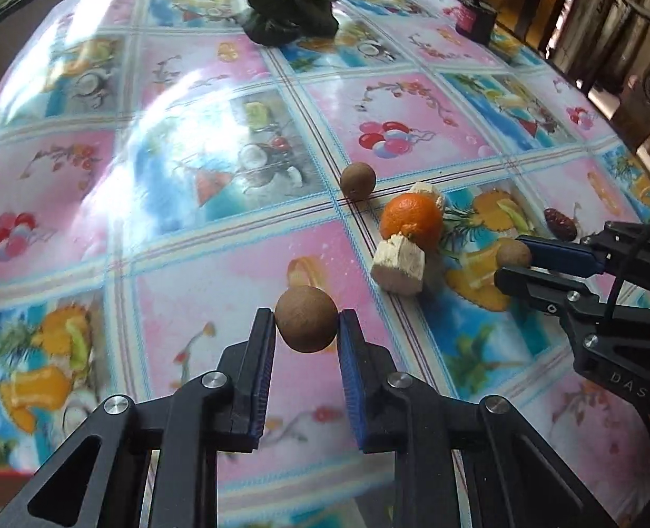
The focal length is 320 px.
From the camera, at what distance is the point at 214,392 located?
73 mm

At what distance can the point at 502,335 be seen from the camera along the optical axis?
0.167 m

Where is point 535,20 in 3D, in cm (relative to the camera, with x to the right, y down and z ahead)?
(94.8, -102.1, 87.5)

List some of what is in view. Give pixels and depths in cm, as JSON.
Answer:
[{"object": "table", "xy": [98, 225], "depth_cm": 18.1}, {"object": "small round brown fruit", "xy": [307, 325], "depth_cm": 11.0}]

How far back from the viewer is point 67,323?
0.149 meters

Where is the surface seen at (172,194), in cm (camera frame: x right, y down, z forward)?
(-10.1, -4.5, 19.4)

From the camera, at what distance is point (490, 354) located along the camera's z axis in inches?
6.35

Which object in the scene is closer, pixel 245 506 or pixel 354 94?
pixel 245 506

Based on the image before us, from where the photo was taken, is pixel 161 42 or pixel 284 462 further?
pixel 161 42

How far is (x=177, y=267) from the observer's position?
0.565 feet

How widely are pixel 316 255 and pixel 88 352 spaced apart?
146 millimetres

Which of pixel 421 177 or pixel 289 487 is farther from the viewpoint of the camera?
pixel 421 177

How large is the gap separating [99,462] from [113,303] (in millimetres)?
139

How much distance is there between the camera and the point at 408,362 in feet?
0.517

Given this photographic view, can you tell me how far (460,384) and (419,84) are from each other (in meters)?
0.265

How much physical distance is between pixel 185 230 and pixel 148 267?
33mm

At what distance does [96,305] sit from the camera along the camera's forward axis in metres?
0.157

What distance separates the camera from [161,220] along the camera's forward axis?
185 mm
